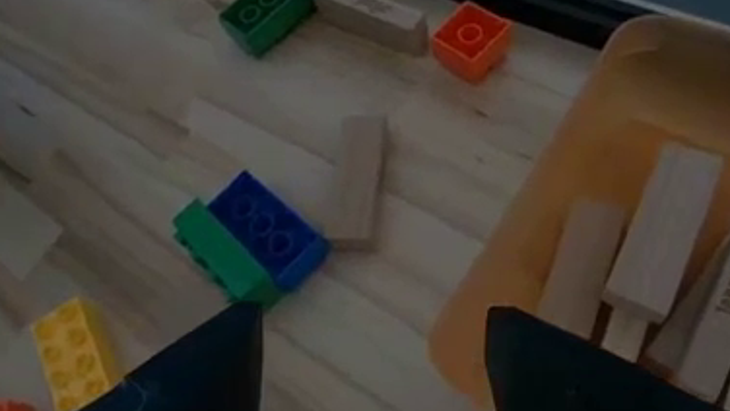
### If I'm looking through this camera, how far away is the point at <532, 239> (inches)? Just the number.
12.3

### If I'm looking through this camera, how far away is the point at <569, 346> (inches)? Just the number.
3.5

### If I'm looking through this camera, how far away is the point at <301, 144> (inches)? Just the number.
14.8

